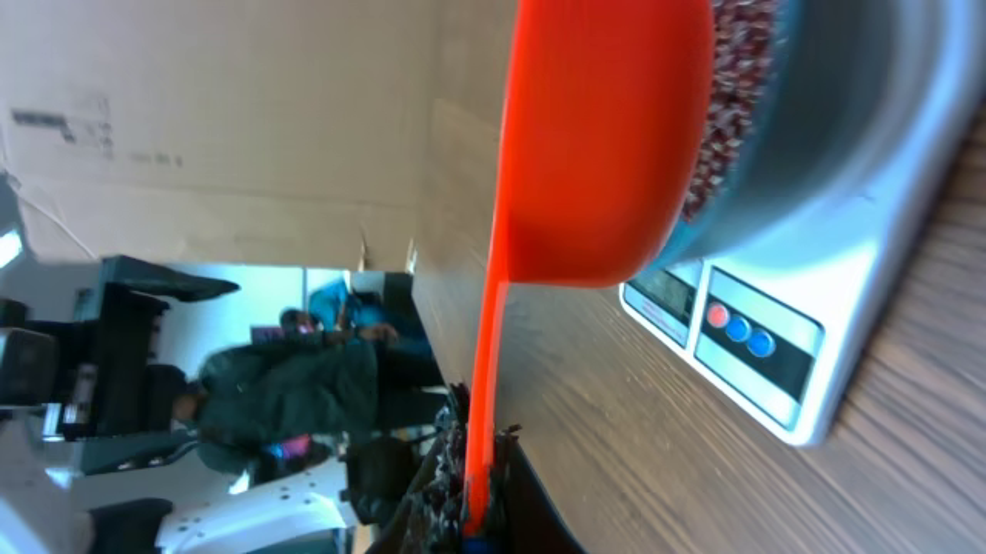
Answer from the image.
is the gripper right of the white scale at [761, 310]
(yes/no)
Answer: no
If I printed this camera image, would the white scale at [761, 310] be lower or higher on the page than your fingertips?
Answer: Higher.
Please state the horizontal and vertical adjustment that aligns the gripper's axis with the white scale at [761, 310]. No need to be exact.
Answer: 125 millimeters right, 39 millimeters down.
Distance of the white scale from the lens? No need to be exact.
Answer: Approximately 230 millimeters.
